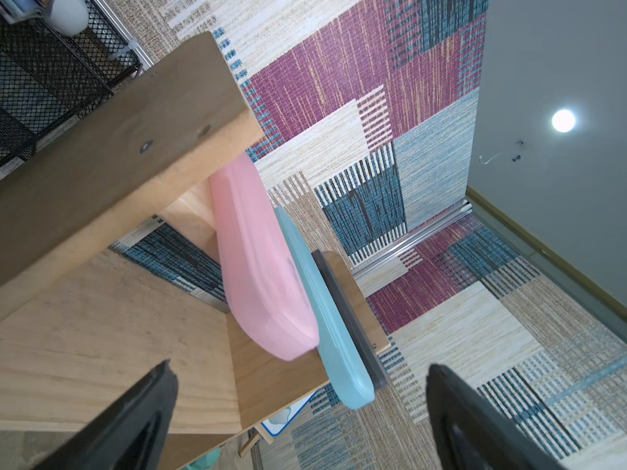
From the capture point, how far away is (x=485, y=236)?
85.6 centimetres

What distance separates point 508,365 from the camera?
681 mm

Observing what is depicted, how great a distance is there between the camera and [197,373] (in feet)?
1.257

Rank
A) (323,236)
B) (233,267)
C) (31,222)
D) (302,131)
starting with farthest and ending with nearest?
1. (323,236)
2. (302,131)
3. (31,222)
4. (233,267)

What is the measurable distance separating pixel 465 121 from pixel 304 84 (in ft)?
1.425

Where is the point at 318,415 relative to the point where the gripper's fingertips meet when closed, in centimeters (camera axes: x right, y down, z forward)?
(1.5, 45.6, 70.3)

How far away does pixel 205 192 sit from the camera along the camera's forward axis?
0.155m

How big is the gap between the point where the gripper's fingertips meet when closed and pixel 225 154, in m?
0.094

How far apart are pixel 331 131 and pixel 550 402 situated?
0.750 metres

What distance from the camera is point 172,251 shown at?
0.598m

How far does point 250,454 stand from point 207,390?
477mm

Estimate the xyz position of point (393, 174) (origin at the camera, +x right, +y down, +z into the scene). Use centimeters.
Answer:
(20.6, -14.9, 69.0)

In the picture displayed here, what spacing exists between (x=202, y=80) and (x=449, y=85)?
0.580 meters

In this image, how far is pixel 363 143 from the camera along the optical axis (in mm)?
590

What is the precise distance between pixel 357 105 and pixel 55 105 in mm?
480

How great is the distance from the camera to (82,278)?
0.958 ft

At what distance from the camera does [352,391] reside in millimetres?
205

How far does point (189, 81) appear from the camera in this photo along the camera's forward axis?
16.7cm

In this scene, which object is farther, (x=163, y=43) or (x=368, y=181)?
(x=368, y=181)

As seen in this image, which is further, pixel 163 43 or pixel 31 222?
pixel 163 43

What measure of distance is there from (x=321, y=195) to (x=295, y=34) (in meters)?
0.322

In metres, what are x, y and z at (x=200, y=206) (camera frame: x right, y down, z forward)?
(-0.062, -0.015, 0.143)

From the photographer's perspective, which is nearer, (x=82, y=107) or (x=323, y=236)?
(x=82, y=107)

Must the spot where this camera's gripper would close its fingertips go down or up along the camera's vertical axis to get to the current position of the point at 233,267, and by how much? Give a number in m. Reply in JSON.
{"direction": "up", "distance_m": 0.033}

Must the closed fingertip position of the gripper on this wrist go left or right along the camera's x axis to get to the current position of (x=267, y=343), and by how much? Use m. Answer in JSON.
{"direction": "left", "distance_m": 0.019}

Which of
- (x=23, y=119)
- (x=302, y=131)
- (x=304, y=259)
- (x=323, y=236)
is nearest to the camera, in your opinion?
(x=304, y=259)

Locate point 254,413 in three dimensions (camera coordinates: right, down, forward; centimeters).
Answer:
(-9.6, 26.8, 42.8)
